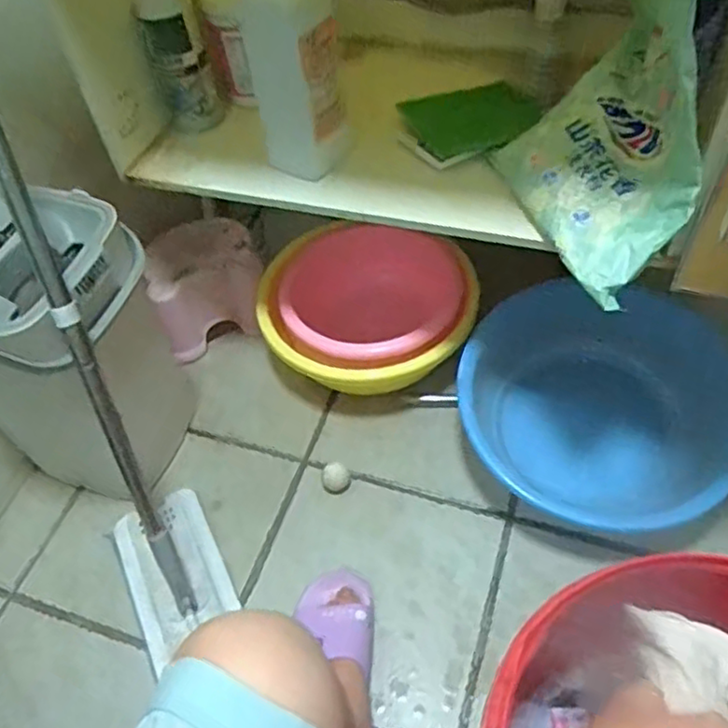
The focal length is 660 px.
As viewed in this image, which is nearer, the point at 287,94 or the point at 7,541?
the point at 287,94

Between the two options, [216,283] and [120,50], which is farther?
[216,283]

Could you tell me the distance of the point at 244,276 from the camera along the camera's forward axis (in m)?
1.093

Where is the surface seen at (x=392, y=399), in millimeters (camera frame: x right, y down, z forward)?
(44, 56, 1028)

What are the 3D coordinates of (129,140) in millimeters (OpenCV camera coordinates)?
(-287, -273, 808)

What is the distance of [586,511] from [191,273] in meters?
0.684

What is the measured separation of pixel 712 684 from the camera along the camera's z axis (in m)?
0.371

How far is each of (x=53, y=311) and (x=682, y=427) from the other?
0.795 meters

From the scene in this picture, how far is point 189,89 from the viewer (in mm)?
810

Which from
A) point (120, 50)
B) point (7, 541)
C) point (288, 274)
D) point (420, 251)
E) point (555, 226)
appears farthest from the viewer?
point (420, 251)

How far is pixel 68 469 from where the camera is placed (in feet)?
2.993

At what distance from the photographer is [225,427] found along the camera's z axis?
101.3cm

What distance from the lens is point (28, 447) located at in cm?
87.0

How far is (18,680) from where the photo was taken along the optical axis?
811mm

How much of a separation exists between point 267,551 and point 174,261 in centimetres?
46.6

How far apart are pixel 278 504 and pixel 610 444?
472 millimetres

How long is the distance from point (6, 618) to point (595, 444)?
81.7 centimetres

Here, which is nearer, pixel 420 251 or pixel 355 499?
pixel 355 499

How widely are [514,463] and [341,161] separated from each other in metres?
0.446

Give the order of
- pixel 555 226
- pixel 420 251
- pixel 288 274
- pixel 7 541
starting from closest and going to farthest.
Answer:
pixel 555 226 < pixel 7 541 < pixel 288 274 < pixel 420 251

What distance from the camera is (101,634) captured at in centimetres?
84.8

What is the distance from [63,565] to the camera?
0.885 metres

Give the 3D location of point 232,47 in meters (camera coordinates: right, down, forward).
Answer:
(-0.162, -0.390, 0.815)
